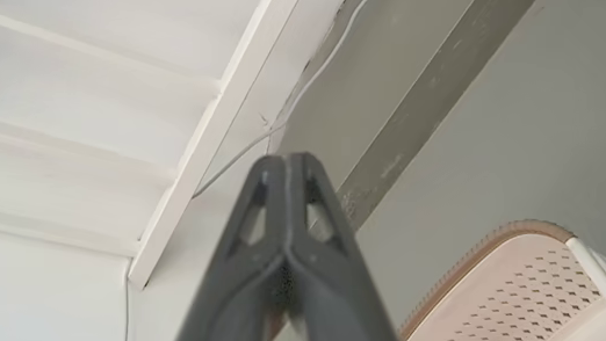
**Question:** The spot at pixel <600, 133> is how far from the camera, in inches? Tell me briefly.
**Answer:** 22.3 in.

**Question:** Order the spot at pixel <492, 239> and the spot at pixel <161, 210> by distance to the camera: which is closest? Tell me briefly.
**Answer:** The spot at pixel <492, 239> is closest.

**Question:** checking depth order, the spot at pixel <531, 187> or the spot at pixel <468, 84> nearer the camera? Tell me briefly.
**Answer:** Looks like the spot at pixel <531, 187>.

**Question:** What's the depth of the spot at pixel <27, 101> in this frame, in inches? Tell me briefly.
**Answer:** Roughly 40.7 in from the viewpoint.

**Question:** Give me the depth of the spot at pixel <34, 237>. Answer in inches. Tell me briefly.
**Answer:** It's roughly 37.9 in from the lens.

